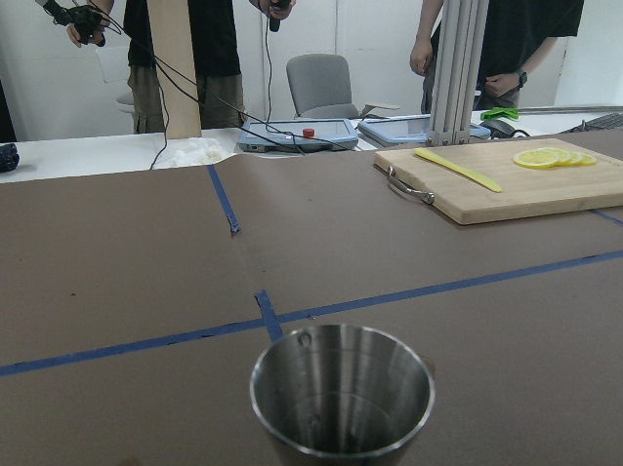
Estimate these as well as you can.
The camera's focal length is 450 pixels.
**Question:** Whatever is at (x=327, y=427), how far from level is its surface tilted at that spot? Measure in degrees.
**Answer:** 68

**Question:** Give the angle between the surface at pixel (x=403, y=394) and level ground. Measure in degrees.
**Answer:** 76

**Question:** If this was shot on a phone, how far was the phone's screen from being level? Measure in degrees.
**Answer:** 64

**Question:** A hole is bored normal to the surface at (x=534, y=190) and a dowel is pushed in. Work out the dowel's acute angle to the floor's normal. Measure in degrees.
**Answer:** 0

